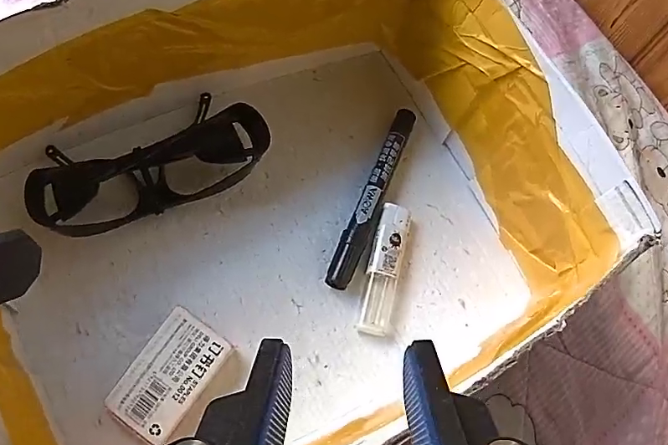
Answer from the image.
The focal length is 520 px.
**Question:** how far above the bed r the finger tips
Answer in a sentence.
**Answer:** The fingertips are 15.0 cm off the bed.

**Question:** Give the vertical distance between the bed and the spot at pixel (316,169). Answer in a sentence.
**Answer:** Measured up from the bed, the spot at pixel (316,169) is at 0.0 cm.

